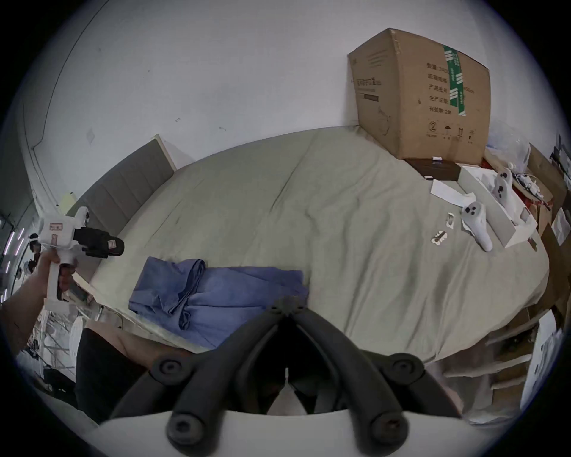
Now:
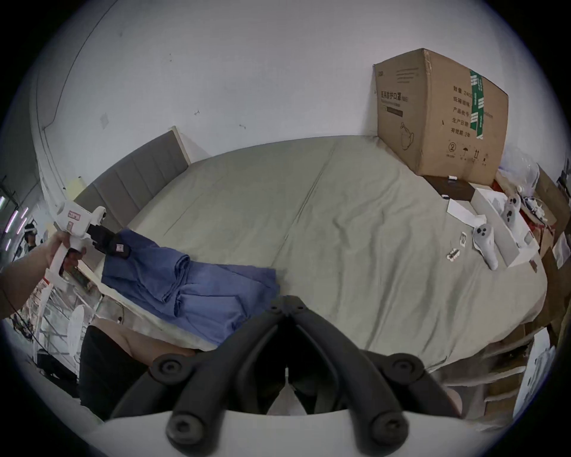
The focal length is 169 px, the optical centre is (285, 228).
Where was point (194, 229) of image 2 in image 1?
[174, 233]
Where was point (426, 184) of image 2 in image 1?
[407, 167]
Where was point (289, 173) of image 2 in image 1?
[265, 170]
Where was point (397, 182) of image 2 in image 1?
[375, 167]
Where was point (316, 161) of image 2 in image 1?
[294, 155]
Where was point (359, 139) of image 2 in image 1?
[339, 129]
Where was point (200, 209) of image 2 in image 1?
[182, 212]
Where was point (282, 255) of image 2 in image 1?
[251, 251]
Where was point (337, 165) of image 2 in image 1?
[314, 157]
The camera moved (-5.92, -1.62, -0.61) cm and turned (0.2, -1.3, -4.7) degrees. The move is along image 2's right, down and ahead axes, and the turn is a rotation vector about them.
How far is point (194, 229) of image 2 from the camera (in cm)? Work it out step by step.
In image 1: (174, 233)
Lens distortion: too large to triangulate
Depth ≈ 50.5 cm
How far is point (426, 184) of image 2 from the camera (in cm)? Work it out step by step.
In image 1: (407, 167)
Lens distortion: too large to triangulate
Depth ≈ 45.6 cm
